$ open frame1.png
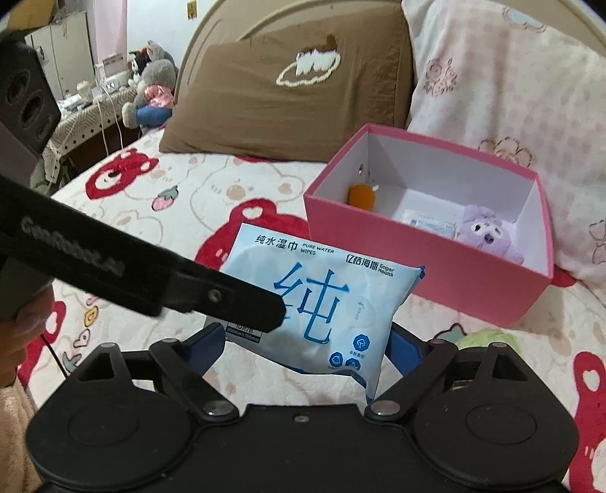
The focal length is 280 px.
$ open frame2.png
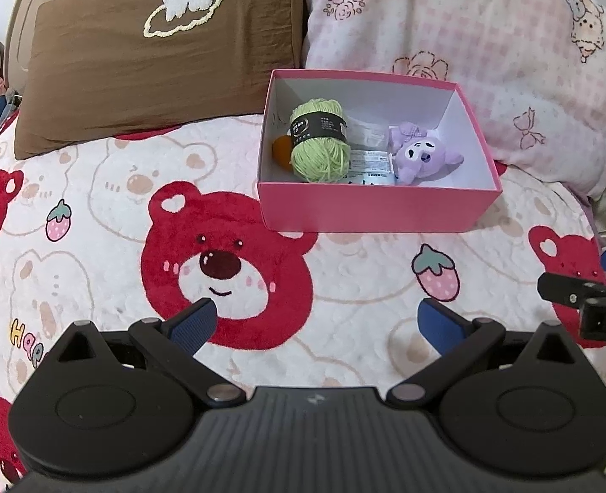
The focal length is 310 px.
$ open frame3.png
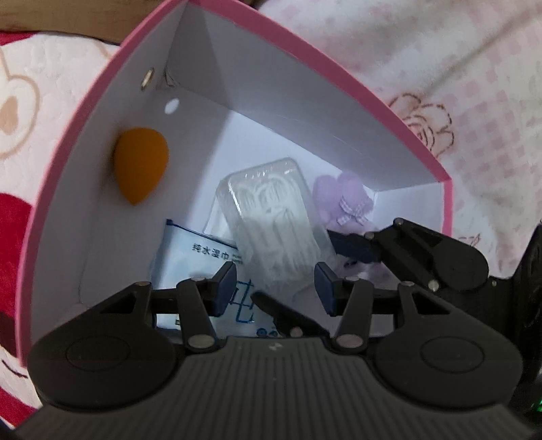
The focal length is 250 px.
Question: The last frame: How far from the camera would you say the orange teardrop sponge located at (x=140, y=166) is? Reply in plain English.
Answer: Seen from the camera, the orange teardrop sponge located at (x=140, y=166) lies at a depth of 14.9 cm.

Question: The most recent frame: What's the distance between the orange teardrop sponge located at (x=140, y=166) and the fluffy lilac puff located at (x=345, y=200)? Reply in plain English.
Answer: A string stretched from the orange teardrop sponge located at (x=140, y=166) to the fluffy lilac puff located at (x=345, y=200) would measure 17.4 cm.

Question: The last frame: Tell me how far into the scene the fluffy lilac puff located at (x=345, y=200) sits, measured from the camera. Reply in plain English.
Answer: Looking through the camera, the fluffy lilac puff located at (x=345, y=200) is about 22.9 cm away.

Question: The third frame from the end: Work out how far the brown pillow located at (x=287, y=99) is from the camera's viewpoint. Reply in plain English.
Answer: Looking through the camera, the brown pillow located at (x=287, y=99) is about 49.3 cm away.

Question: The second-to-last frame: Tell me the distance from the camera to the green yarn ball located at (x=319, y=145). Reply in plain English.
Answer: The range from the camera to the green yarn ball located at (x=319, y=145) is 36.1 cm.

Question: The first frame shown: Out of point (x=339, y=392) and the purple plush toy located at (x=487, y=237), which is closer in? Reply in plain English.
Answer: Between point (x=339, y=392) and the purple plush toy located at (x=487, y=237), the one closer to the camera is point (x=339, y=392).

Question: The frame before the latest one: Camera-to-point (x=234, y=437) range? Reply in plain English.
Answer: The camera is separated from point (x=234, y=437) by 4.9 cm.

